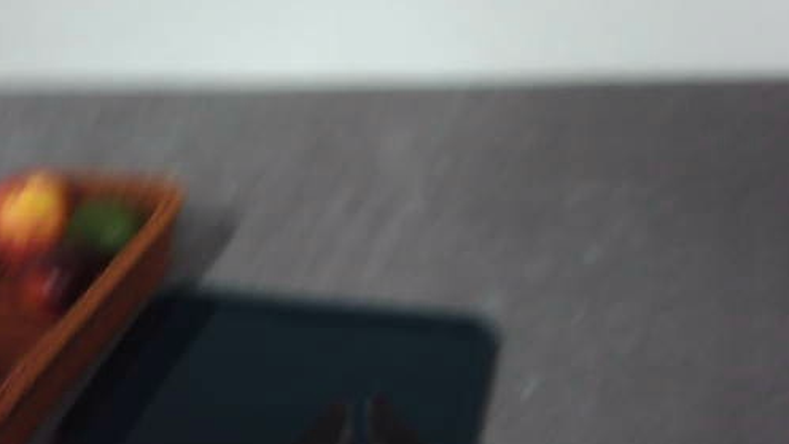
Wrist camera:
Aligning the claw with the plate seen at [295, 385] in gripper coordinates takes 4.0 cm to the left and 18.4 cm down.
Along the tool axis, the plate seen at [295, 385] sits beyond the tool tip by 30.6 cm.
